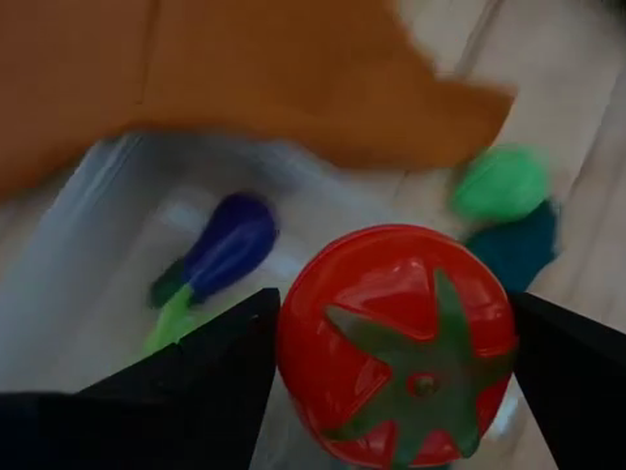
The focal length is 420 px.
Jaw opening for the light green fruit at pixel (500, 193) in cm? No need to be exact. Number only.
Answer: 6
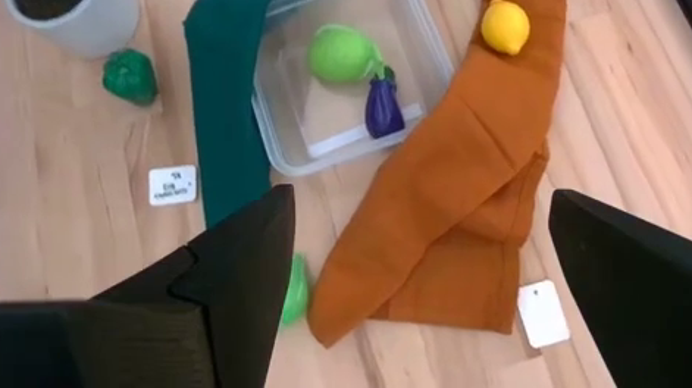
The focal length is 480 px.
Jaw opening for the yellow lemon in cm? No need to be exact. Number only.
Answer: 5
